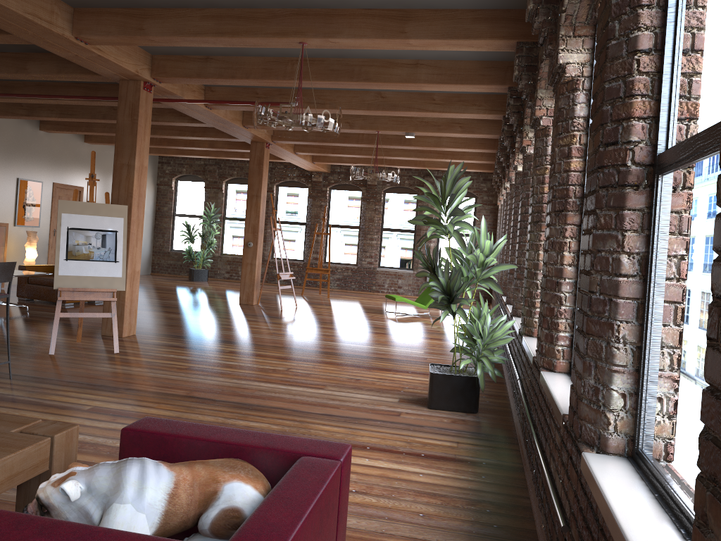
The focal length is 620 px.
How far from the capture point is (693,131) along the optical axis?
1.87 metres

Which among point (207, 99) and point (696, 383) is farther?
point (207, 99)

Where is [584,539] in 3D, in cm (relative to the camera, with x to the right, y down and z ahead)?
(73, 98, 204)

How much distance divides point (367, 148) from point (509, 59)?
6451mm

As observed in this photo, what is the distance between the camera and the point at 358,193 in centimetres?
1654

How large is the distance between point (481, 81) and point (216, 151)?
9651mm

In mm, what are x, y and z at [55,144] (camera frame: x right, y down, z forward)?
(-6448, -2046, 13177)

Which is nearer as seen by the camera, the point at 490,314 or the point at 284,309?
the point at 490,314

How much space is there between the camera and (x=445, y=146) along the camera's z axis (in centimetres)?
1114

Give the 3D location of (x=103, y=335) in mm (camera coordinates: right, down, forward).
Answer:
(-3096, 1130, 7503)

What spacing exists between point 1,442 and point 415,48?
453cm

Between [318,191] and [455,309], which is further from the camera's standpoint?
[318,191]

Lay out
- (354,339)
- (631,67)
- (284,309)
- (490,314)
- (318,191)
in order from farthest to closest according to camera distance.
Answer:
(318,191), (284,309), (354,339), (490,314), (631,67)

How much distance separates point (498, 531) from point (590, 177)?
1.79 metres

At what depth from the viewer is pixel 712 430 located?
1084 mm

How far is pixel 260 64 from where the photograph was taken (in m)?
7.17

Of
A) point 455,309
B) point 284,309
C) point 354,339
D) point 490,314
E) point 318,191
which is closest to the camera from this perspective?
point 455,309

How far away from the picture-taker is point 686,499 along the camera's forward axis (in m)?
1.64

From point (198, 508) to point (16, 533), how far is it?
554 mm

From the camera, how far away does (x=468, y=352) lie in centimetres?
511

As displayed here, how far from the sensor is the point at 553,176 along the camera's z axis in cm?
374

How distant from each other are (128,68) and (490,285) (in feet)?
15.5

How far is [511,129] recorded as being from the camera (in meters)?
8.08
